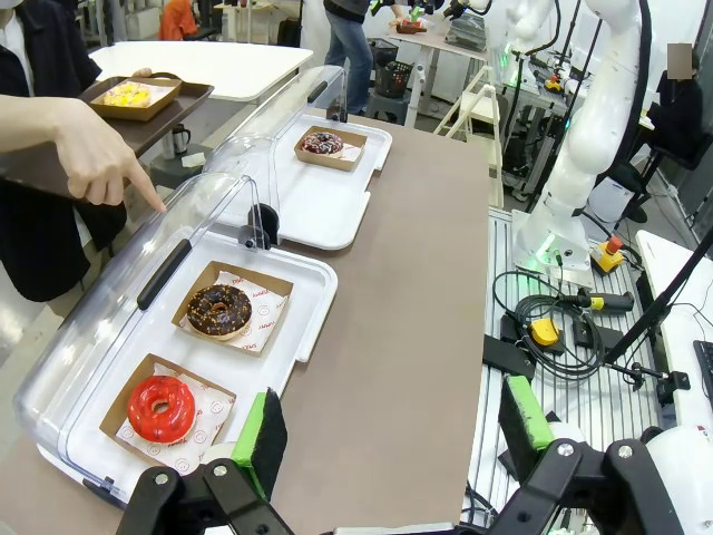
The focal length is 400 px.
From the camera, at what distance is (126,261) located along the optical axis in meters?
0.409

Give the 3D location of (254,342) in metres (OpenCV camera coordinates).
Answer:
(-0.143, 0.099, 0.557)

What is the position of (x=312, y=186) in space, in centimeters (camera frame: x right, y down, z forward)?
(-8.8, -17.6, 81.2)

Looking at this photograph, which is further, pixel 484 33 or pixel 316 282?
pixel 484 33

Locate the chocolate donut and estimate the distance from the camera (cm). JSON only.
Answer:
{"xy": [220, 311], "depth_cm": 55.7}

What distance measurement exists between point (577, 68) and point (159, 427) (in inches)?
111.18

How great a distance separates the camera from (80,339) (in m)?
0.328

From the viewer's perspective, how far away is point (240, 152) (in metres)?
0.581

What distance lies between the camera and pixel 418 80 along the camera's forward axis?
2101 millimetres

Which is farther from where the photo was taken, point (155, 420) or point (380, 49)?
point (380, 49)

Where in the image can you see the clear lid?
(95, 336)

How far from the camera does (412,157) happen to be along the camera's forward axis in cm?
95.3

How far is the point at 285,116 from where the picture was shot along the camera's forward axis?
2.115 ft

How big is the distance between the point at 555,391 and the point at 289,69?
133.4 cm

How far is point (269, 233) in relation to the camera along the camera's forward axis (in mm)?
661

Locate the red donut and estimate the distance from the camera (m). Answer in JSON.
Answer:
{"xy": [162, 409], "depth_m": 0.446}

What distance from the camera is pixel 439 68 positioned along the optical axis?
124.22 inches

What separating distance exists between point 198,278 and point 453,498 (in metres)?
0.479

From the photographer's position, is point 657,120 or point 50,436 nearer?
point 50,436

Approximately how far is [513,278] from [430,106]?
2.815m
